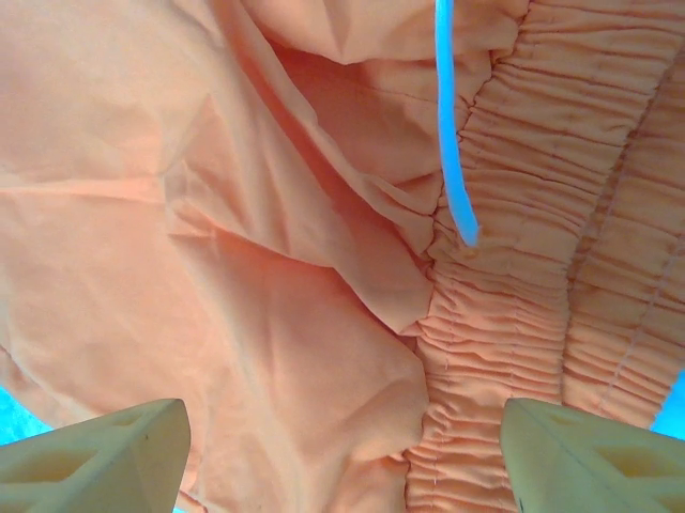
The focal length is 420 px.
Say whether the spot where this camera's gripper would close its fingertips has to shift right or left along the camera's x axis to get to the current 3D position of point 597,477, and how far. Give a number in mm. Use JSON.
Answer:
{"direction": "right", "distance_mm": 37}

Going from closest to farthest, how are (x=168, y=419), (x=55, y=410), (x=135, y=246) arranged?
(x=168, y=419), (x=135, y=246), (x=55, y=410)

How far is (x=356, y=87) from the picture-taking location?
0.445ft

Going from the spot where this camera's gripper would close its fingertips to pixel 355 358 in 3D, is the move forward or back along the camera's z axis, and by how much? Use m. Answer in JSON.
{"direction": "forward", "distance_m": 0.032}

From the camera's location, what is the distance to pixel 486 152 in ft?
0.411

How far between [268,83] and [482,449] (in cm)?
12.4

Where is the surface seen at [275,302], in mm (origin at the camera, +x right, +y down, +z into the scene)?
(-21, 13, 130)

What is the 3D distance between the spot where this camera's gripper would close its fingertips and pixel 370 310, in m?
0.039

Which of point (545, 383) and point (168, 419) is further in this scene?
point (545, 383)

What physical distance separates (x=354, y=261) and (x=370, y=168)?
3.0 centimetres

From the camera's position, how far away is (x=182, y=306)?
0.183 meters

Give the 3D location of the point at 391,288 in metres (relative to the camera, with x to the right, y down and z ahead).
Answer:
(0.015, 0.008, 0.127)

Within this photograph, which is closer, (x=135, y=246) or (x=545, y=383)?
(x=545, y=383)

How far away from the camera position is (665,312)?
11.2 cm

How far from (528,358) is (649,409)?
0.035 m

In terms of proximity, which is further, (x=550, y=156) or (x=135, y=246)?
(x=135, y=246)

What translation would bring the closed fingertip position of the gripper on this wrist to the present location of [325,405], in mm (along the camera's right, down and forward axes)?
(-5, 7, 29)

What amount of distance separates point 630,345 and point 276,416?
103mm

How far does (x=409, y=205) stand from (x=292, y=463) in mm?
84

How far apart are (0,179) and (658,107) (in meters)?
0.271

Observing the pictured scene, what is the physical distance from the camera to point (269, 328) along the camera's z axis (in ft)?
0.417

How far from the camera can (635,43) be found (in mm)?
106

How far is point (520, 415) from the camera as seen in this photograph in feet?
0.278

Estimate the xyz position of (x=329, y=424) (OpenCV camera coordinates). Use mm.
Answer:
(-4, 47, 121)

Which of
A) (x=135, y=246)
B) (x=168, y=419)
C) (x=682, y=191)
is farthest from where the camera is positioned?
(x=135, y=246)

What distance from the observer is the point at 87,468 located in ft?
0.205

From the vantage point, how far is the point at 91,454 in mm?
69
